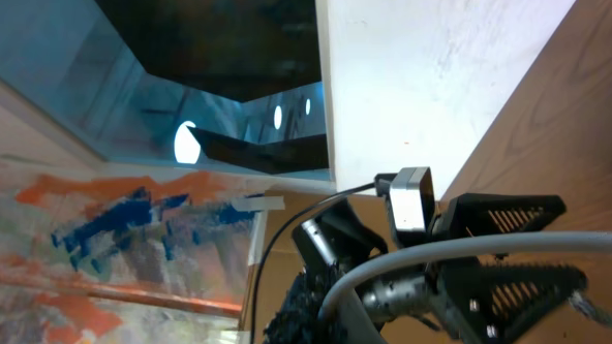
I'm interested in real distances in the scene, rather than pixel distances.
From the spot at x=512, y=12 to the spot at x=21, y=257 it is 1598 millimetres.
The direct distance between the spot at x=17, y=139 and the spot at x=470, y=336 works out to 1524 millimetres.
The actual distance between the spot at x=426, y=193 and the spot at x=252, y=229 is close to 951 millimetres.
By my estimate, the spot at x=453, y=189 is 971 millimetres from the camera.
